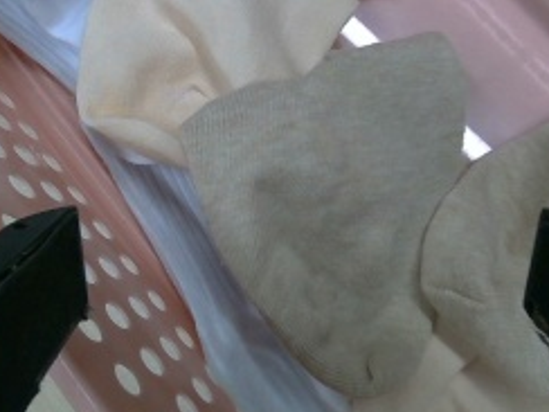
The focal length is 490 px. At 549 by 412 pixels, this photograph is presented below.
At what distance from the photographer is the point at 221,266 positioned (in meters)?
0.174

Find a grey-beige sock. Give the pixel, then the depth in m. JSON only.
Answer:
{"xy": [338, 206], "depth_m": 0.145}

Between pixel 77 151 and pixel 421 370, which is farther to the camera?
pixel 77 151

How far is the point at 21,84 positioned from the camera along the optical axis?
0.614ft

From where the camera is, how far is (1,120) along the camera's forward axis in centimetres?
15.6

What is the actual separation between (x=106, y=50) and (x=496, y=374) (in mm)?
168

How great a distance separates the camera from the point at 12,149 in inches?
5.76

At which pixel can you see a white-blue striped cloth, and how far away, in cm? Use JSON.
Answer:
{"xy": [194, 298], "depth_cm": 16.7}

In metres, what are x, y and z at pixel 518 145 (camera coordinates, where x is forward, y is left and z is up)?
(0.174, -0.086, 0.022)

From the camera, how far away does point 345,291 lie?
0.503ft

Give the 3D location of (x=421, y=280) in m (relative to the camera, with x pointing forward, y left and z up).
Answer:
(0.154, -0.046, -0.023)

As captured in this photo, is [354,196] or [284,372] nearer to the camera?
[354,196]

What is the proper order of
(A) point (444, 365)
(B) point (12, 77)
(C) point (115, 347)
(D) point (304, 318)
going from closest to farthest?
(C) point (115, 347), (D) point (304, 318), (A) point (444, 365), (B) point (12, 77)

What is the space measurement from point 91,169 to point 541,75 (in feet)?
0.568

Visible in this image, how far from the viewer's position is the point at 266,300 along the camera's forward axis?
0.135m

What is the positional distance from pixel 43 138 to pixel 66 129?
13 millimetres

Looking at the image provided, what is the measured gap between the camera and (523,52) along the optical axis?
0.603ft

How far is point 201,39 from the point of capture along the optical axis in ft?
0.508

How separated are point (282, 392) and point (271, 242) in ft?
0.199

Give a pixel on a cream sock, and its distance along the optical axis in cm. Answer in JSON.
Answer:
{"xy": [223, 3], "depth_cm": 15.3}
